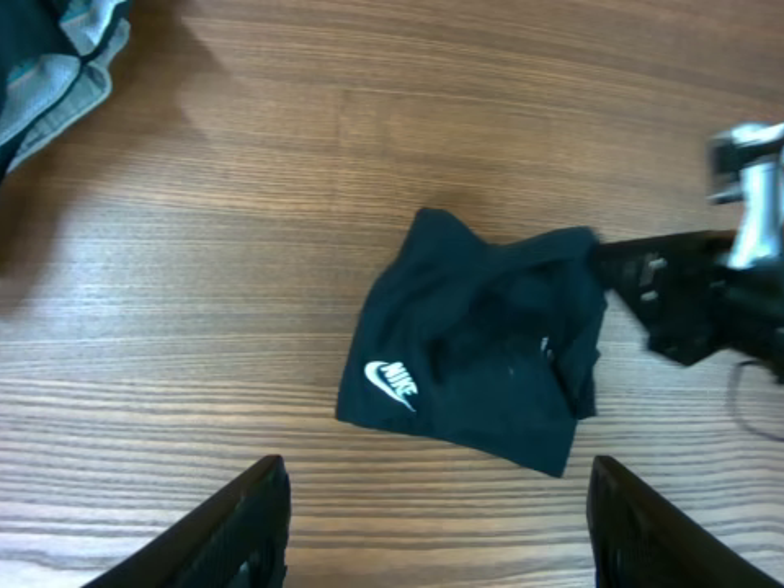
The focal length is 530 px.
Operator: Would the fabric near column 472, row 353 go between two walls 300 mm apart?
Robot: Yep.
